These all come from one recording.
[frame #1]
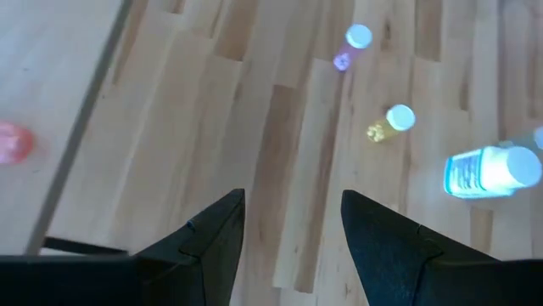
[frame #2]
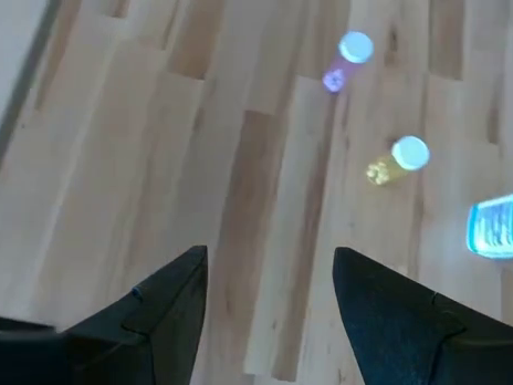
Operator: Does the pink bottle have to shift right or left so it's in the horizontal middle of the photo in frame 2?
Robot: Left
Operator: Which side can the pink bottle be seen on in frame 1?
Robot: Right
